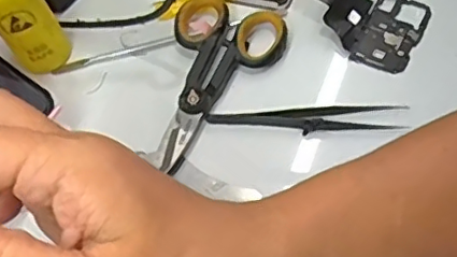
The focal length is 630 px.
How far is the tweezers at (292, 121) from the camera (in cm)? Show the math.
Opposite edges: (204, 121), (405, 109)
Physical size across the line of sight ≈ 13.2 cm
Size in the image = √((405 − 204)² + (121 − 109)²) = 201 px
Depth = focal length × physical size ÷ size in the image = 630 × 13.2 ÷ 201 = 41.4 cm
